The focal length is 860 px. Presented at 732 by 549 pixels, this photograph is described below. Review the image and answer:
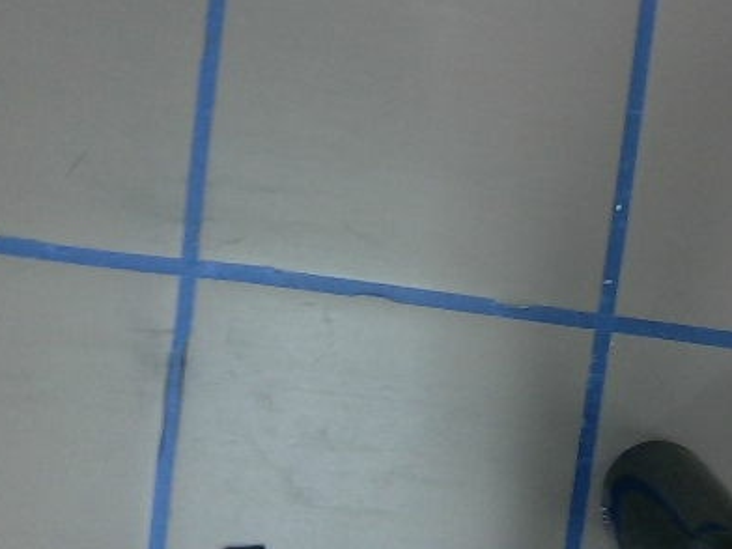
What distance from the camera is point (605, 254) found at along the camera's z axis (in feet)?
1.585

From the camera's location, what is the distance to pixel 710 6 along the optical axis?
18.29 inches

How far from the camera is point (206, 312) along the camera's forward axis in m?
0.513

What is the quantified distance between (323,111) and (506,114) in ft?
0.342

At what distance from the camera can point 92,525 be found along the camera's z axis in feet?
1.742

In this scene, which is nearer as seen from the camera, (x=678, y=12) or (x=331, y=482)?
(x=678, y=12)

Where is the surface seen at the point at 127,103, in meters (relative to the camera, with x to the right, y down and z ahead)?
(-0.135, -0.098, 0.508)

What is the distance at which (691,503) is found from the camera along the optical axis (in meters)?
0.392

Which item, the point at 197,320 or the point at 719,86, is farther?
the point at 197,320

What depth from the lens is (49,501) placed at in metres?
0.533

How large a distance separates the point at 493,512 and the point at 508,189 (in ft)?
0.618

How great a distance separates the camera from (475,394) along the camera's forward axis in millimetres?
499

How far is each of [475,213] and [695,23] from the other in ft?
0.539

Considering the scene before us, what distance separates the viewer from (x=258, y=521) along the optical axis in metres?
0.520

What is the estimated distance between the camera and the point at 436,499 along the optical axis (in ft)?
1.662

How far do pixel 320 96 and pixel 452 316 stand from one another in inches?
5.78

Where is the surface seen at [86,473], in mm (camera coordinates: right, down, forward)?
(-162, 116, 529)

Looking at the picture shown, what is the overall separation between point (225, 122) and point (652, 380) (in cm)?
28.7

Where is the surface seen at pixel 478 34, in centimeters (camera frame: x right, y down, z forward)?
(6.4, -13.6, 48.1)

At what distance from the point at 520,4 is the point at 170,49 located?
200 millimetres
